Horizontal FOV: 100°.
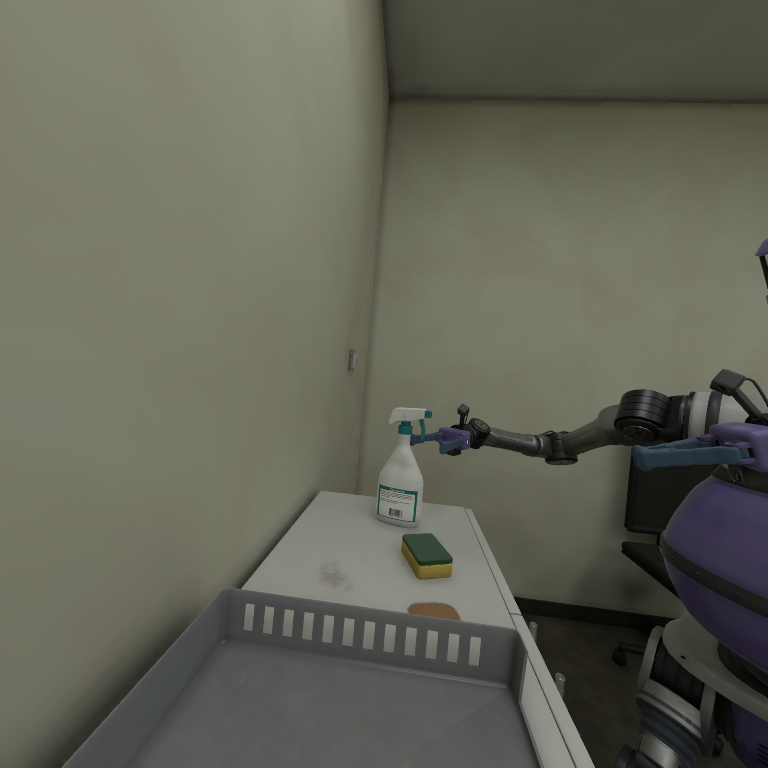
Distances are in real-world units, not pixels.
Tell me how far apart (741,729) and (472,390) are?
1.238m

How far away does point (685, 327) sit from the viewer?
1573 mm

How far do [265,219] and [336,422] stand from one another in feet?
2.373

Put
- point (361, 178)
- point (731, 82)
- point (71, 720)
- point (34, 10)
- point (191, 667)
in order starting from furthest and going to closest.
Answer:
point (731, 82) → point (361, 178) → point (191, 667) → point (71, 720) → point (34, 10)

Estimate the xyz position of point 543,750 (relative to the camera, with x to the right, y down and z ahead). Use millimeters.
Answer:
(148, 339, 297)

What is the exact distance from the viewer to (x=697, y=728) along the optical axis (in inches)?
26.14

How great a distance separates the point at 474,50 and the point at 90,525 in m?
2.050

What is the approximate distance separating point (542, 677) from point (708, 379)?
187.4 centimetres

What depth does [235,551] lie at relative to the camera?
0.482 meters

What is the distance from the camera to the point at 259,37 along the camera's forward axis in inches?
16.78

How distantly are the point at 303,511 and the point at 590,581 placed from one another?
5.355ft

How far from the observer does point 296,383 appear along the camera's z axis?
679 mm

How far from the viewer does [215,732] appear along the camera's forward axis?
28.5 cm

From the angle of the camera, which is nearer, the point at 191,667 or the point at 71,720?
the point at 71,720

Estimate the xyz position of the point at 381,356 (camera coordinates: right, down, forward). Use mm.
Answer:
(-13, -145, 1695)

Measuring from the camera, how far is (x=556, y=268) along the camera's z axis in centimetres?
162.0

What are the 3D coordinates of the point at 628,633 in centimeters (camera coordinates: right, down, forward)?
(118.9, 121.3, 156.0)

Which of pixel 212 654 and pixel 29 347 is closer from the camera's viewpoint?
pixel 29 347

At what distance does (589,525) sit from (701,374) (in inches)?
36.24

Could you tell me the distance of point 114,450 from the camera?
0.266m

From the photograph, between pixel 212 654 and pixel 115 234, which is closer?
pixel 115 234

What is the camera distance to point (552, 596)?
1634 mm

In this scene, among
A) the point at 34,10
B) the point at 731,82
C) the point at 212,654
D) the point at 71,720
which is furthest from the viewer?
the point at 731,82
